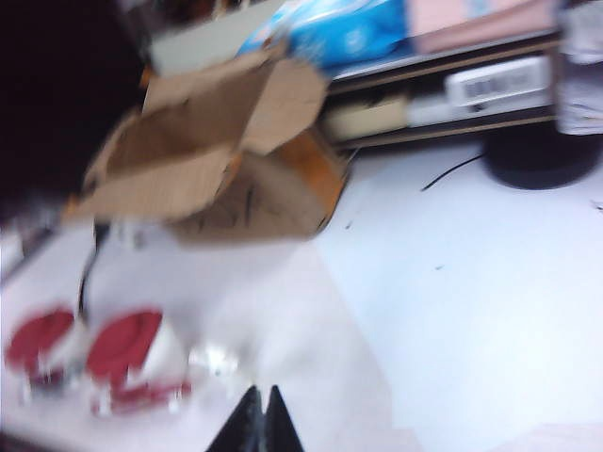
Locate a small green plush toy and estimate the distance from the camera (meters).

There isn't a small green plush toy in this view.

